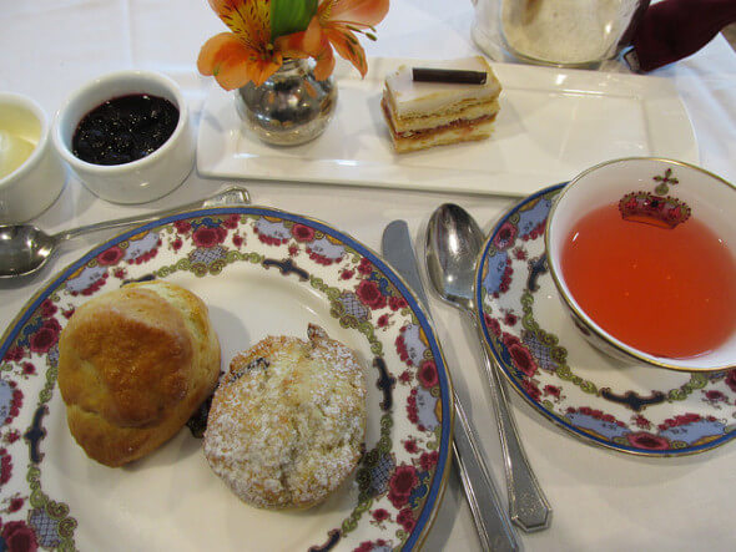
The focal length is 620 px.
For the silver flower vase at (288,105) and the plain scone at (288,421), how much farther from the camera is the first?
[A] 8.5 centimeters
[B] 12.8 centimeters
A

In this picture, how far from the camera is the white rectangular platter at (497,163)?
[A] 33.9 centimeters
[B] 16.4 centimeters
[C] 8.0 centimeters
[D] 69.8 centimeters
A

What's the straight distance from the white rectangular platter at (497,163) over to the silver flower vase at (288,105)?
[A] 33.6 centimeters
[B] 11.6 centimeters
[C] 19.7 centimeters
B

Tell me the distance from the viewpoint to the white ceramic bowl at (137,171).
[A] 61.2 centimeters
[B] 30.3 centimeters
B

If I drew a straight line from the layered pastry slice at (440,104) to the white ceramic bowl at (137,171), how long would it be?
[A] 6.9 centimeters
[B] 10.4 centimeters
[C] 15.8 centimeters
C

